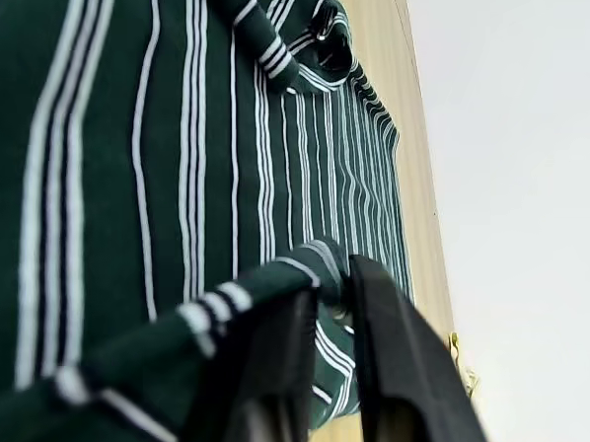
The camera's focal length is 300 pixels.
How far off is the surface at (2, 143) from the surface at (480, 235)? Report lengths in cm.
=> Roughly 74.8 centimeters in a straight line.
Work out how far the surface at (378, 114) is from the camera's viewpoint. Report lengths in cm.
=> Looks like 39.5 centimeters.
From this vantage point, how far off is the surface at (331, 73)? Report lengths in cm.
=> The depth is 25.5 centimeters.
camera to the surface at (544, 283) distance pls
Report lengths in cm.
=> About 57.2 centimeters from the camera.
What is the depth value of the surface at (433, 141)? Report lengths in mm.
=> Approximately 723 millimeters.
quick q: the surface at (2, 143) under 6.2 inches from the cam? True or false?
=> True
